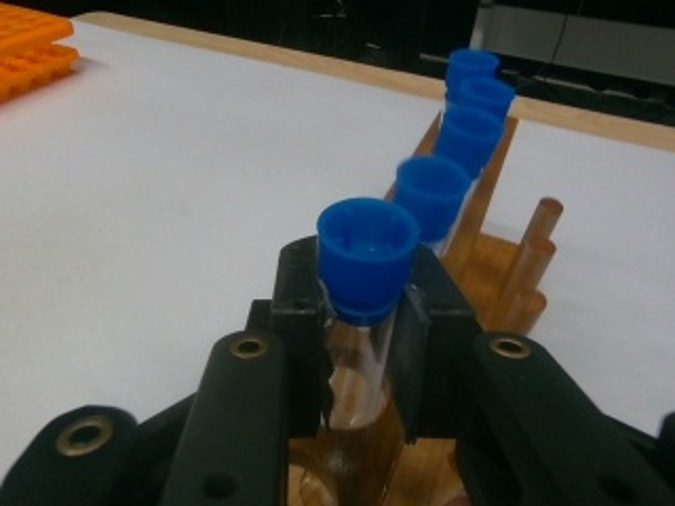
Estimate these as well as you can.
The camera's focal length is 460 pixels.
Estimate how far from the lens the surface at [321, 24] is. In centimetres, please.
Approximately 175.4 centimetres.

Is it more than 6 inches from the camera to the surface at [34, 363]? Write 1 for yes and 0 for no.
1

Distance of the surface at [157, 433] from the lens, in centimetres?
Approximately 6.2 centimetres.

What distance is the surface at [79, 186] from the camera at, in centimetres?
Approximately 30.6 centimetres.

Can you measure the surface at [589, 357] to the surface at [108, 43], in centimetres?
Approximately 56.2 centimetres.

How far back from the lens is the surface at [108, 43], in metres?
Approximately 0.511 metres.

